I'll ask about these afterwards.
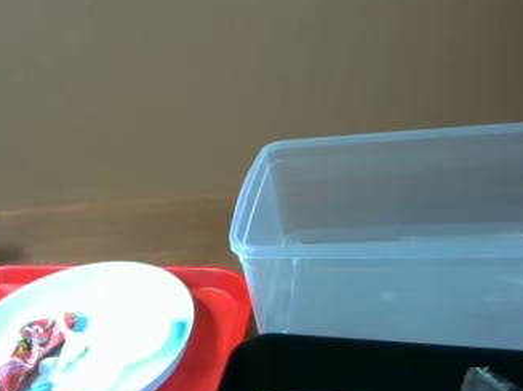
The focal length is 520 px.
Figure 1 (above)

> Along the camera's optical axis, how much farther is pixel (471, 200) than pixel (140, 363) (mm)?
88 millimetres.
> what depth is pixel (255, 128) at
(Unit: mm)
603 millimetres.
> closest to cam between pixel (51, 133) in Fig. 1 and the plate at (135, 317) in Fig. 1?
The plate at (135, 317) in Fig. 1.
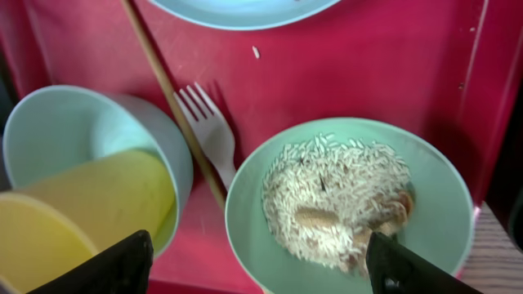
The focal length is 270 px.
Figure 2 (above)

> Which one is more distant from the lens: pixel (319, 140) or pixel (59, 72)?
Pixel (59, 72).
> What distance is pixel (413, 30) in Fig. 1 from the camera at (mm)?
549 millimetres.
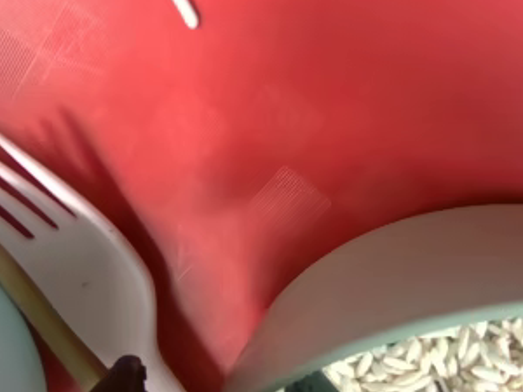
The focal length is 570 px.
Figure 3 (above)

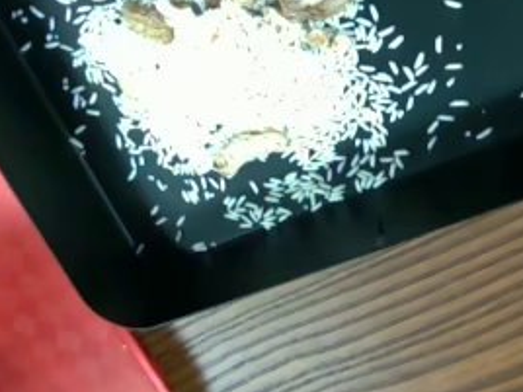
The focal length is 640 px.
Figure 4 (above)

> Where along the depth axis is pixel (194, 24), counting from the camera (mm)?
251 millimetres.
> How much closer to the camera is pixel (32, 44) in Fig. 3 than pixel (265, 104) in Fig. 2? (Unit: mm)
64 millimetres.
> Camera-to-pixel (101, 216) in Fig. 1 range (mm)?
605 millimetres.
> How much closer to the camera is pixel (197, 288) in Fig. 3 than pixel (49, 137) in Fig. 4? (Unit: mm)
158 millimetres.
